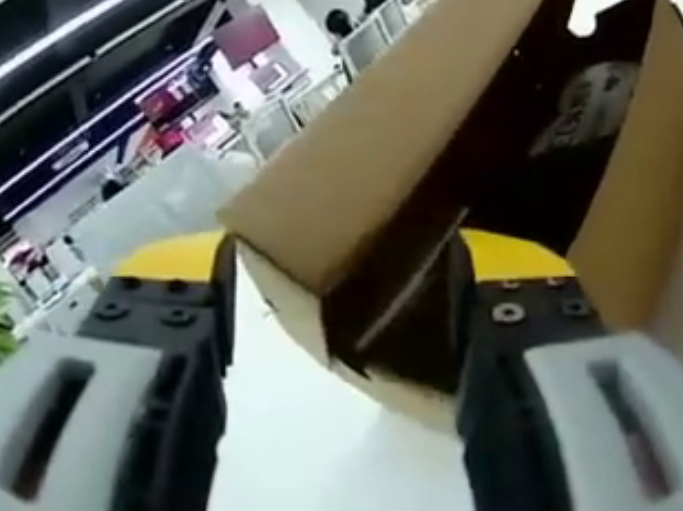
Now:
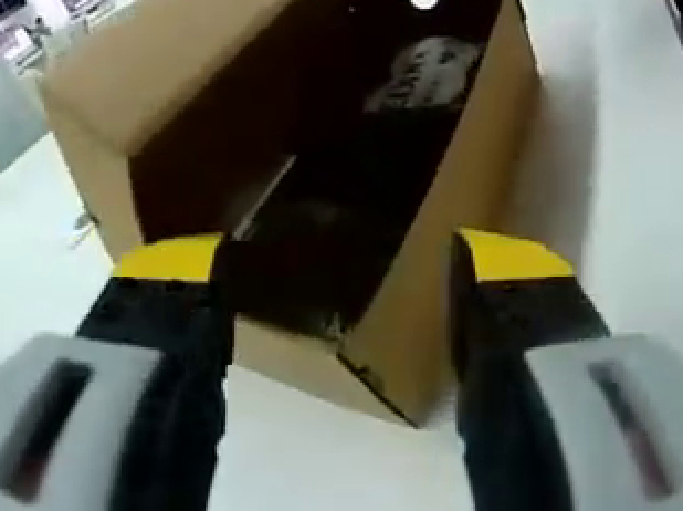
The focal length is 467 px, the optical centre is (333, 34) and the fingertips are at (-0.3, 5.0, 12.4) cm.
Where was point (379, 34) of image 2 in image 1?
[546, 73]
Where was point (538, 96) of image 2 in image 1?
out of view
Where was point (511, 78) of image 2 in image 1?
[677, 95]
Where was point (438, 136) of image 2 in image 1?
[595, 168]
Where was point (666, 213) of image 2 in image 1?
out of view
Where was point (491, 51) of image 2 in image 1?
[647, 68]
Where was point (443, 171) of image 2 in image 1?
[596, 205]
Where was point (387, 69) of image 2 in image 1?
[555, 107]
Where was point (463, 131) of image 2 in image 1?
[618, 159]
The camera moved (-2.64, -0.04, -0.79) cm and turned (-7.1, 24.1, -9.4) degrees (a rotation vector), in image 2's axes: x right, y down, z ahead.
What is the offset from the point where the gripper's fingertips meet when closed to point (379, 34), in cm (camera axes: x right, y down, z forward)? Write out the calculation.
In image 1: (546, 73)
Lens distortion: too large to triangulate
Estimated depth ~ 38.1 cm
Right of the camera = (x - centre x) * depth / focal length = (379 - 333) * 38.1 / 467 = 3.8 cm
Down from the camera = (y - centre y) * depth / focal length = (34 - 34) * 38.1 / 467 = 0.0 cm
Offset = (right, down, depth) - fingertips = (3.8, 0.0, 38.1) - (-0.3, 5.0, 12.4) = (4.1, -5.0, 25.7) cm
Would the fingertips close on that exact spot? no
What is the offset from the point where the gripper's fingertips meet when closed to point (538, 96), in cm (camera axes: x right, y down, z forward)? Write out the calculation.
In image 1: out of view, so can't triangulate
Estimated depth ~ 33.9 cm
Right of the camera ~ 16.1 cm
Down from the camera ~ 4.8 cm
Offset = (right, down, depth) - fingertips = (16.1, 4.8, 33.9) - (-0.3, 5.0, 12.4) = (16.4, -0.2, 21.5) cm
Would the fingertips close on that exact spot? no
